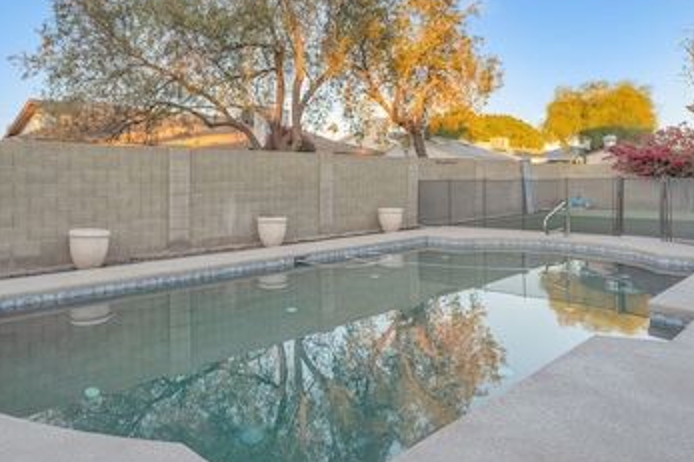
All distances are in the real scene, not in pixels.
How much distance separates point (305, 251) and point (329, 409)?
5.60 m

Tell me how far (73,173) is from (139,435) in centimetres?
488

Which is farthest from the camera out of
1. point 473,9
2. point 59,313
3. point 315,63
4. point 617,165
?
point 617,165

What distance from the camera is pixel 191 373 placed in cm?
448

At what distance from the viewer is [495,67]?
1714 centimetres

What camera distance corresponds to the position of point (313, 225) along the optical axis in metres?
11.3

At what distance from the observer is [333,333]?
5.80m

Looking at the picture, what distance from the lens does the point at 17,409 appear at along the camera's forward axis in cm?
345

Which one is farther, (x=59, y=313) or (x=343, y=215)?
(x=343, y=215)

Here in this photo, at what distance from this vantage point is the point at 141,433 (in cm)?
336

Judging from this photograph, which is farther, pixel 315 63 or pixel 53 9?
pixel 315 63

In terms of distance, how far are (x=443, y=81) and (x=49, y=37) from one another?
1073 centimetres

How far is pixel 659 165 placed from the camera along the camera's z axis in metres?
18.0

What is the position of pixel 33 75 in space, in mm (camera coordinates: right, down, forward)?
(-7245, -3585, 11794)

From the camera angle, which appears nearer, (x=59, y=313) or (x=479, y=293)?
(x=59, y=313)

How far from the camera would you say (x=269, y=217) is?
33.3 feet

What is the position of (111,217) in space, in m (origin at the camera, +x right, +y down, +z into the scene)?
(-3.34, -0.18, 7.59)

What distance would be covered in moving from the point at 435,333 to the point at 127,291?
355 cm

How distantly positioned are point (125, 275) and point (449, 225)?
9.66 meters

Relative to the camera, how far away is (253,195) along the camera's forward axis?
32.4 ft

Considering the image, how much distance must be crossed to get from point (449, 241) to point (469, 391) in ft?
25.4

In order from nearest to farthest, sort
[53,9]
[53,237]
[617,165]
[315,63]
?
[53,237] → [53,9] → [315,63] → [617,165]

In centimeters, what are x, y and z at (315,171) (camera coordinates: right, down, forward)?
(-66, -120, 1117)
